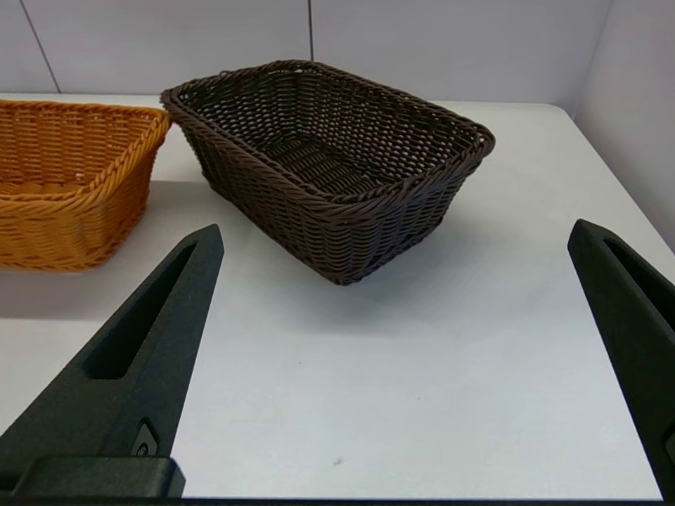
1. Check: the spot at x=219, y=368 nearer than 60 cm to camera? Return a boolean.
True
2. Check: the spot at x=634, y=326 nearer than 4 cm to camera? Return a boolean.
False
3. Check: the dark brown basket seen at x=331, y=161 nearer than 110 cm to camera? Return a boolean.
True
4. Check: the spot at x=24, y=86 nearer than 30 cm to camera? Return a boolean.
False
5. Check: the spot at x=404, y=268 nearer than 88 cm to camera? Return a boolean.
True
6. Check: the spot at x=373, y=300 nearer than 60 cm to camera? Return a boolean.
True
